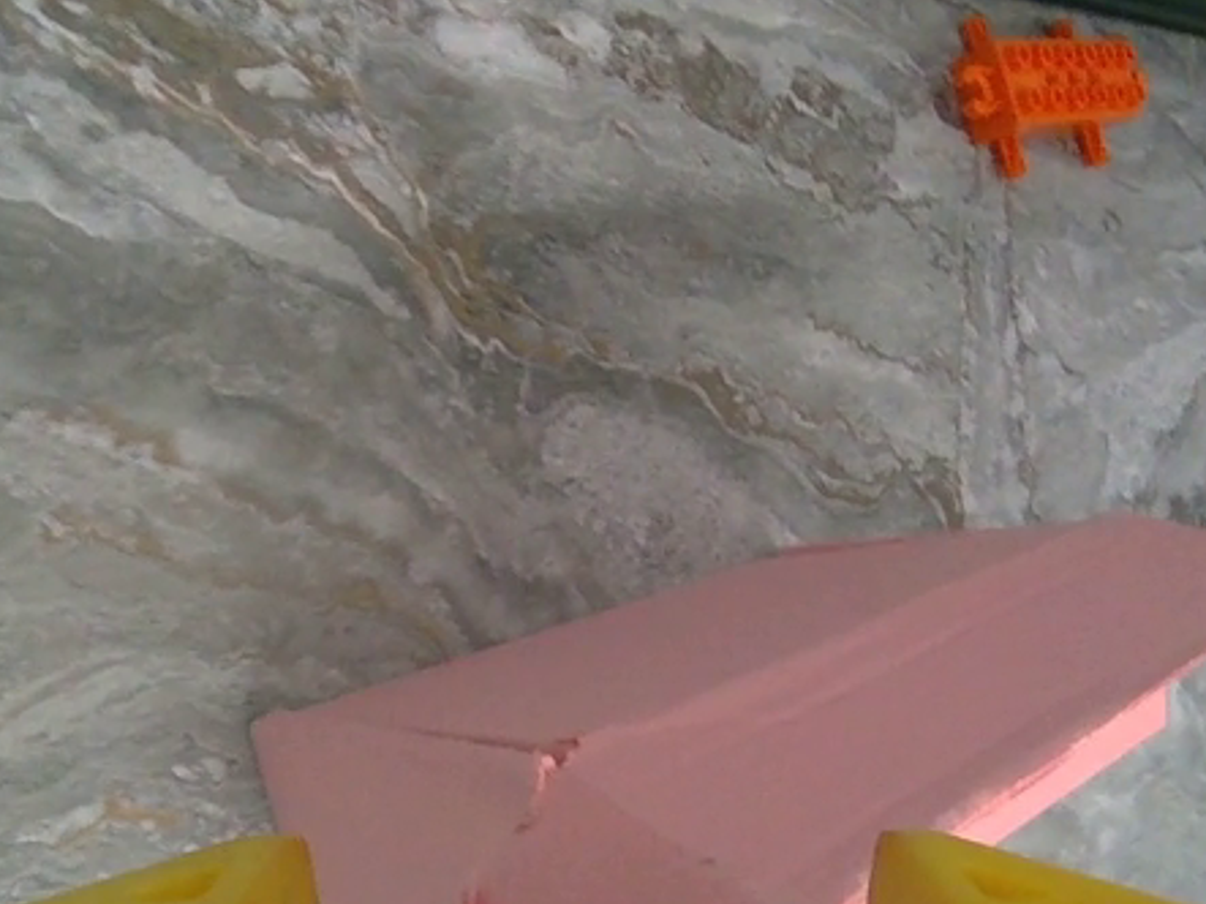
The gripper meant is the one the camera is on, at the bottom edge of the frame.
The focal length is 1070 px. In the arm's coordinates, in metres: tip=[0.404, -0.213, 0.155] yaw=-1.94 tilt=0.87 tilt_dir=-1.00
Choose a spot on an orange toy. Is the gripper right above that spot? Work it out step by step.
Orange toy: at (1016, 85)
Where the gripper would land: (181, 809)
Error right in the picture: about 0.262 m
Error up in the picture: about 0.238 m
Picture right, in the arm's axes = (cos(yaw), sin(yaw)) = (cos(-1.94), sin(-1.94)) = (-0.361, -0.933)
Picture up, in the arm's axes = (-sin(yaw), cos(yaw)) = (0.933, -0.361)
Move = error right * picture right + error up * picture up = 0.262 * (-0.361, -0.933) + 0.238 * (0.933, -0.361) = (0.127, -0.330) m
New position = tip + move = (0.404, -0.213) + (0.127, -0.330) = (0.531, -0.543) m
Length of the move = sqrt(0.127^2 + (-0.330)^2) = 0.354 m
Lined up (within 0.02 m)? 0.354 >= 0.02, so no
